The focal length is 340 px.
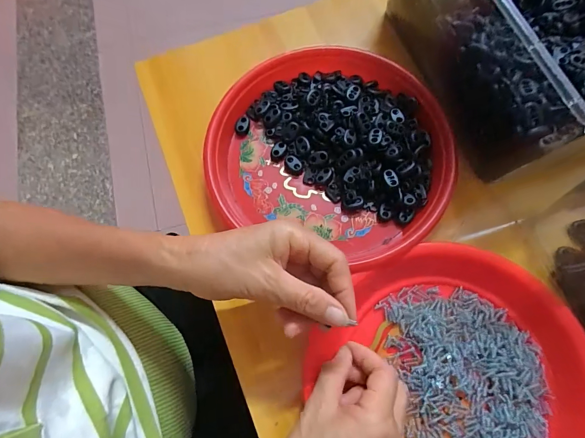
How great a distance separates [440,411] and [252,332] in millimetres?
172

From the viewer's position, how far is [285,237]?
0.783 ft

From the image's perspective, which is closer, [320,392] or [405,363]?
[320,392]

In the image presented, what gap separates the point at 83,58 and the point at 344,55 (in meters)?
0.945

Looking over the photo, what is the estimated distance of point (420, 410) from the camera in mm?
282

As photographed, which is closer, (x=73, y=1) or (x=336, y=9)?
(x=336, y=9)

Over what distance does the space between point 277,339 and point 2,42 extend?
180.8 centimetres

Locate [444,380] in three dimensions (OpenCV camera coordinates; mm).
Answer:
(127, 136, 285)

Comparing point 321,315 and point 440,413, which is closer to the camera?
point 321,315

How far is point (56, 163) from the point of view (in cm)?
92.9

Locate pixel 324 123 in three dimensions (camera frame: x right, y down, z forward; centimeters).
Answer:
(3.3, -9.6, 34.1)

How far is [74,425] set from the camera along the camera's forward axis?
234 millimetres

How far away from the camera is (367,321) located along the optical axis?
308mm

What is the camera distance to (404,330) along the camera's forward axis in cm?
30.1

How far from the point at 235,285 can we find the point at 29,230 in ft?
0.599

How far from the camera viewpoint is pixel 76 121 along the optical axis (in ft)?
3.153

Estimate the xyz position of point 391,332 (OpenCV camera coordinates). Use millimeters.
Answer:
(88, 101, 302)

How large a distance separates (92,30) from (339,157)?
3.681 feet

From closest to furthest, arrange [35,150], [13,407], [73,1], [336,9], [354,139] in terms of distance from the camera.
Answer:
[13,407]
[354,139]
[336,9]
[35,150]
[73,1]

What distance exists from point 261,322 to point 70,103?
38.89 inches

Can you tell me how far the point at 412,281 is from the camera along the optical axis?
1.035 feet

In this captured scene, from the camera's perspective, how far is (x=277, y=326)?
0.313 meters

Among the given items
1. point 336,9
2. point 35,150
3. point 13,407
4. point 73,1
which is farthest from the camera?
point 73,1
